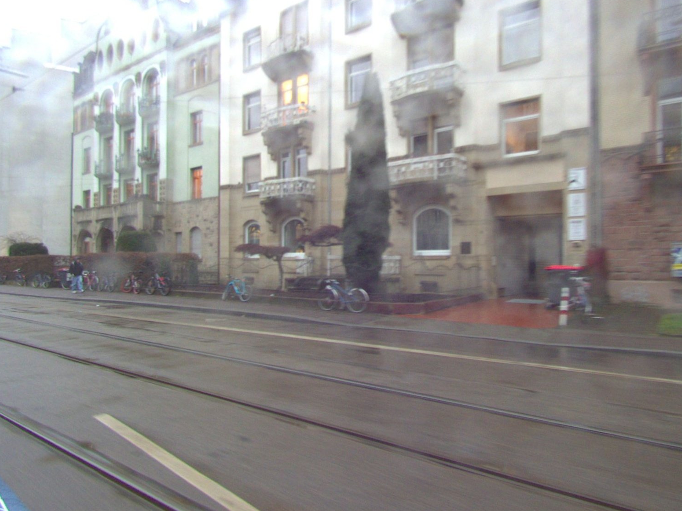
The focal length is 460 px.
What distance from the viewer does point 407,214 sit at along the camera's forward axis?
19173mm

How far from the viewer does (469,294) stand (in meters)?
17.4

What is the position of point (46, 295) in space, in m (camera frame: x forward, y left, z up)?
(22.94, 14.53, -1.94)

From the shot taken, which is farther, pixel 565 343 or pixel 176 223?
pixel 176 223

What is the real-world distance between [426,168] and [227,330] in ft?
37.5

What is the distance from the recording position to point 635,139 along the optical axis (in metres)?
14.6

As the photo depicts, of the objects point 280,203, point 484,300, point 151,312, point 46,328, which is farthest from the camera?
point 280,203

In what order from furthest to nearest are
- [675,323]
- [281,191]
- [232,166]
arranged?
[232,166], [281,191], [675,323]

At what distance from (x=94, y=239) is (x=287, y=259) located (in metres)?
17.0

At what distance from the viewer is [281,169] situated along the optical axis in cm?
2412

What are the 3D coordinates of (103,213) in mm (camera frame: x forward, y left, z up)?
(31733, 16306, 2830)

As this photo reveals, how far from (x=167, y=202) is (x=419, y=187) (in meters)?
18.9

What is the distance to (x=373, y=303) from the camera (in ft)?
44.7

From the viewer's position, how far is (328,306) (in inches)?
562

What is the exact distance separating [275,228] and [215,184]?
625 cm

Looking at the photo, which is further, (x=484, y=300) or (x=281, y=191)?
(x=281, y=191)

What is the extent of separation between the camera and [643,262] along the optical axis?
14.3 m

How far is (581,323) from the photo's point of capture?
10.9m

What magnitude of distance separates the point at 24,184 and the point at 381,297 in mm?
49289

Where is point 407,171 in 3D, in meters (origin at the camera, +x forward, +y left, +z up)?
(19.17, -2.79, 3.43)

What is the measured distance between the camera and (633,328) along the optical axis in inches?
404

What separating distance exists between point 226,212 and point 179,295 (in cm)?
841

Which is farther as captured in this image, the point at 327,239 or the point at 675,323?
the point at 327,239
